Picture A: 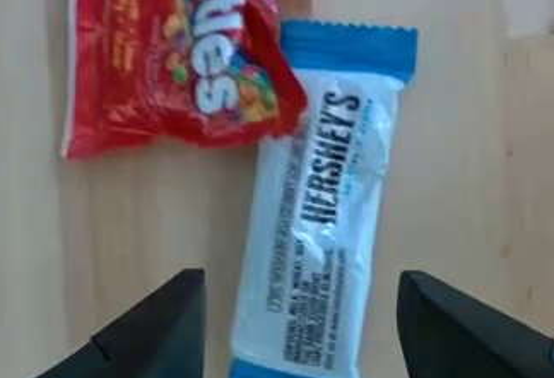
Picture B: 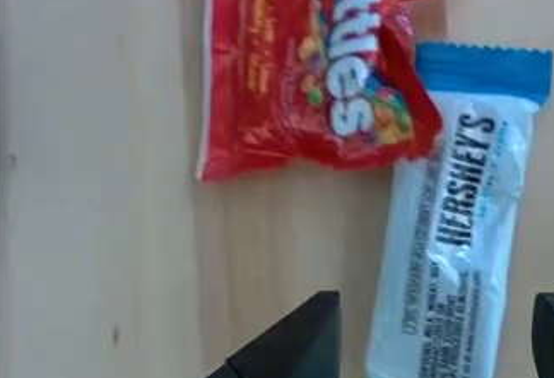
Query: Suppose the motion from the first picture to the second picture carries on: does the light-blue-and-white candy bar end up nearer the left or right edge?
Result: Right
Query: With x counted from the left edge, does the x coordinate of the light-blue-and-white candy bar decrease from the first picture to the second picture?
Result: No
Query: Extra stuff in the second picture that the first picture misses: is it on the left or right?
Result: Left
